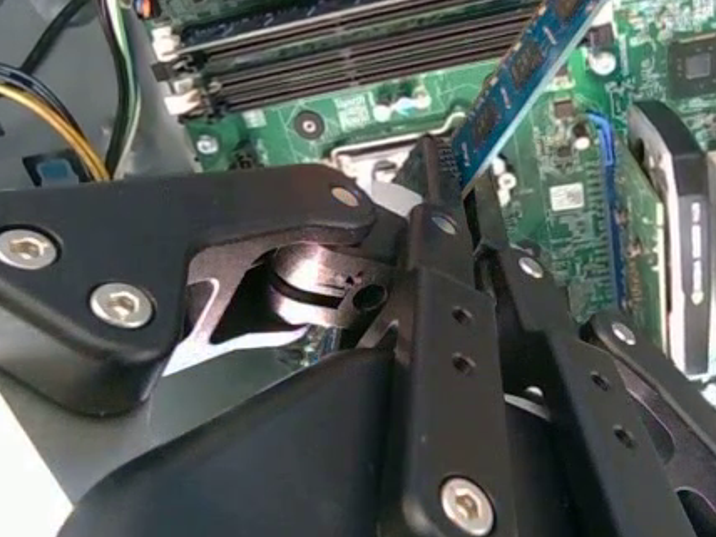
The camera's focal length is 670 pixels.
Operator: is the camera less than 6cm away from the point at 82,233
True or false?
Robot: False
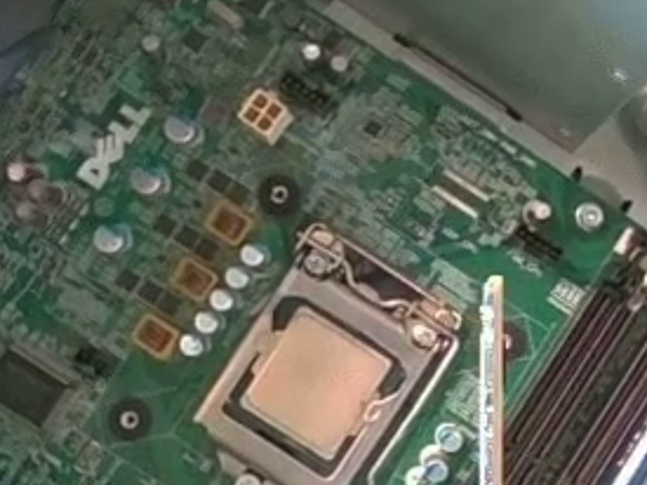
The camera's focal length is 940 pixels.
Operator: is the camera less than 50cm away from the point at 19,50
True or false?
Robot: True
